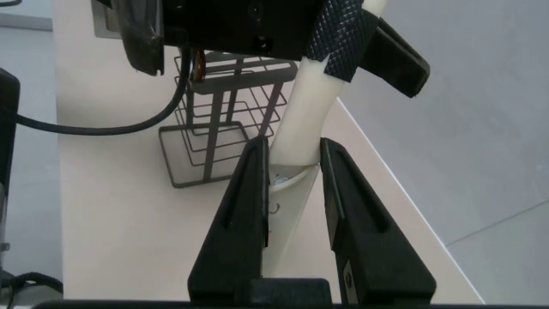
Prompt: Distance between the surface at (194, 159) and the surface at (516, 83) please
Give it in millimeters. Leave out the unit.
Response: 522

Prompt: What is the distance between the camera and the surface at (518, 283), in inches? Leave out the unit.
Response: 17.2

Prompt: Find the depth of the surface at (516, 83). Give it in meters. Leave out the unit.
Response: 0.416

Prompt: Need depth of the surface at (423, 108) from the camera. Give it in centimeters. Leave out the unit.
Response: 54.1

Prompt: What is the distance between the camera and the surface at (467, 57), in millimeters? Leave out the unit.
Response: 467

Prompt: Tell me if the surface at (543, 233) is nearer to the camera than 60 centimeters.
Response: Yes.

